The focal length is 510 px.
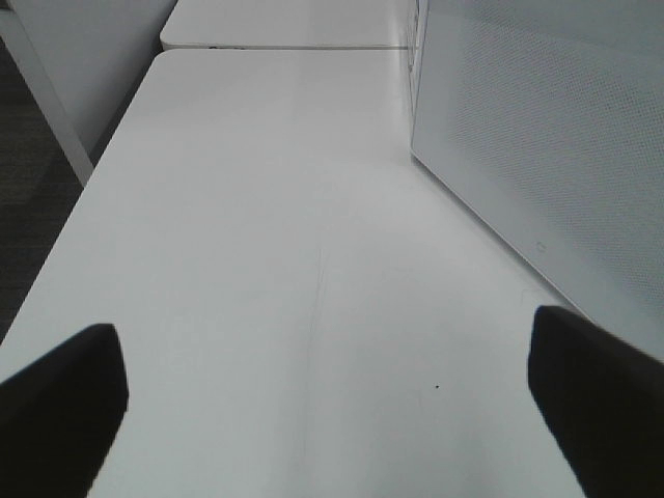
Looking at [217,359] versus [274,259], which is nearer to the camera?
[217,359]

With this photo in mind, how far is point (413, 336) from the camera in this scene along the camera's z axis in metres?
0.411

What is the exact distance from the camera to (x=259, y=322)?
0.425 m

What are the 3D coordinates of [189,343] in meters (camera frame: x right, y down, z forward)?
(-0.113, 0.095, 0.414)

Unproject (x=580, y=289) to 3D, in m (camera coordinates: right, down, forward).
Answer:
(0.195, 0.050, 0.403)

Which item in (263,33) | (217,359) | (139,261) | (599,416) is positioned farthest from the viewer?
(263,33)

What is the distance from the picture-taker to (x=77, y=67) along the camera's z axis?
58.3cm

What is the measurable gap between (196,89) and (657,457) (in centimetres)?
65.9

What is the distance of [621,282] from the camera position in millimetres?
358

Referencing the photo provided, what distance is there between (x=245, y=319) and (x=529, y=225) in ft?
0.813

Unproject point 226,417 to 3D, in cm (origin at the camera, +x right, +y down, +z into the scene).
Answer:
(-7.5, 13.8, 37.3)

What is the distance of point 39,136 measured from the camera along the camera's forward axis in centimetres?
173.3

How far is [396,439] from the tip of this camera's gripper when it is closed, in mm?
268

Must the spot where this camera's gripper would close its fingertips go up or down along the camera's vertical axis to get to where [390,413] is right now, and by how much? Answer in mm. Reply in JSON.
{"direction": "down", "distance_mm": 103}

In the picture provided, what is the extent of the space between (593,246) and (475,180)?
0.125 metres

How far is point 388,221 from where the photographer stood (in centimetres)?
49.7

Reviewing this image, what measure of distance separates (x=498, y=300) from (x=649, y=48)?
8.76 inches

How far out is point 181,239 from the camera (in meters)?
0.491

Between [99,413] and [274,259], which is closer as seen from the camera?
[99,413]

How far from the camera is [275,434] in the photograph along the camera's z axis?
0.363 metres

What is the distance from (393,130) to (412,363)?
292 millimetres

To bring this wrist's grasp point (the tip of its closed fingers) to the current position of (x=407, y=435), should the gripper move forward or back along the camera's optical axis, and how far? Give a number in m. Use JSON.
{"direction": "forward", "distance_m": 0.238}

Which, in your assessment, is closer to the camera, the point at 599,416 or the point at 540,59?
the point at 599,416

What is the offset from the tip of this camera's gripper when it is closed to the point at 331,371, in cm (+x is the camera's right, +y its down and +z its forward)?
(0.1, 8.0, 27.3)

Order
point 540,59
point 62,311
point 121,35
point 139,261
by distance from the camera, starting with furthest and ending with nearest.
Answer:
point 121,35 → point 139,261 → point 62,311 → point 540,59

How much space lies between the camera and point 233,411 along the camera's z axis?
37.5 centimetres

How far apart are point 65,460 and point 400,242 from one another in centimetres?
40.0
